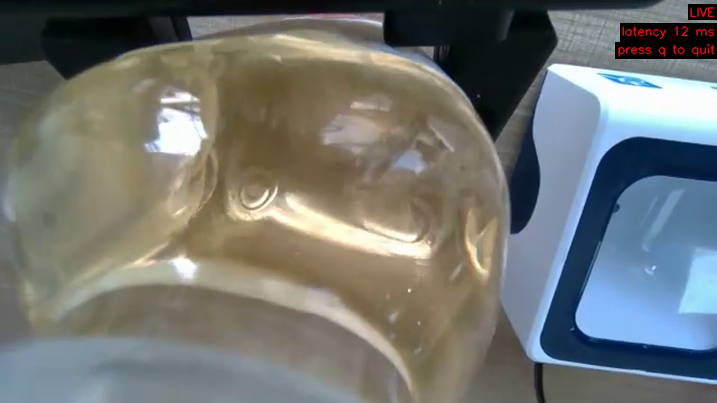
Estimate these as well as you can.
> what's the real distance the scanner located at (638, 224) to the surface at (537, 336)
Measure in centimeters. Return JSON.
{"answer_cm": 5.6}
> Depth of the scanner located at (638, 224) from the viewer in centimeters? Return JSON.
{"answer_cm": 12.7}
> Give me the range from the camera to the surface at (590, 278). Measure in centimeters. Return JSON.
{"answer_cm": 13.6}
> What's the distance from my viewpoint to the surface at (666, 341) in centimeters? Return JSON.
{"answer_cm": 14.3}
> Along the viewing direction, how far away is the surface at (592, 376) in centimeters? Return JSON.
{"answer_cm": 24.5}
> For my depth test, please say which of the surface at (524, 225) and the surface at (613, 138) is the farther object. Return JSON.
{"answer": "surface at (524, 225)"}
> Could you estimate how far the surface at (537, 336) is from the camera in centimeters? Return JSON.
{"answer_cm": 14.4}
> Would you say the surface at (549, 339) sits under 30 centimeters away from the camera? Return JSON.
{"answer": true}
